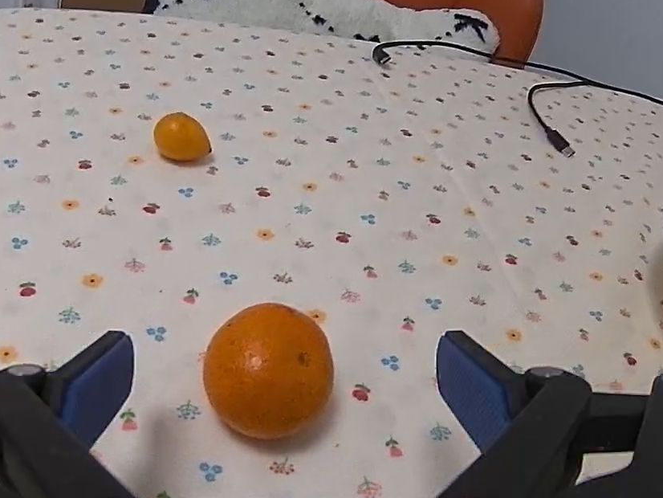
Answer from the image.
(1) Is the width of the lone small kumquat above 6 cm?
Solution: no
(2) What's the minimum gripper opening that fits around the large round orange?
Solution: 4.0 cm
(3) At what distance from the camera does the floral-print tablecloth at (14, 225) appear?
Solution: 23.8 cm
